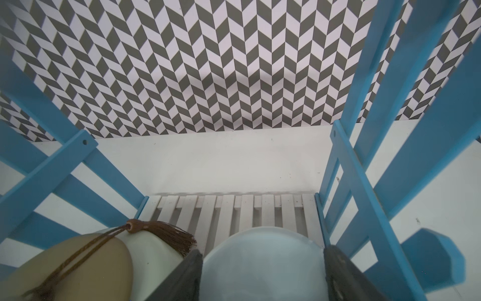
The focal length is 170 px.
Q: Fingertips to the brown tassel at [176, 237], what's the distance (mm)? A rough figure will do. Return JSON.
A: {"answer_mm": 107}
